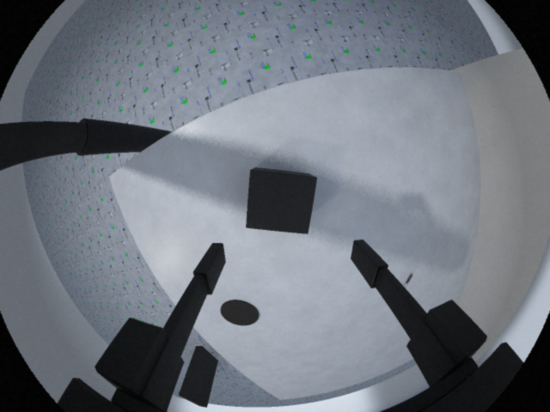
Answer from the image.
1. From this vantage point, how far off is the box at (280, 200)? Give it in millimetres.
Around 226 mm.
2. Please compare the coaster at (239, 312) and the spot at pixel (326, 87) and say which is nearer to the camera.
The spot at pixel (326, 87).
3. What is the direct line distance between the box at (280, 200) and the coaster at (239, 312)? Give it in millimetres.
Around 282 mm.
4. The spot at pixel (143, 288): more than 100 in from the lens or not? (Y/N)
N.
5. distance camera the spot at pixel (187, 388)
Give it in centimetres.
Around 98.5 cm.
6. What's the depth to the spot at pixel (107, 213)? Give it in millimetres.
Around 1153 mm.
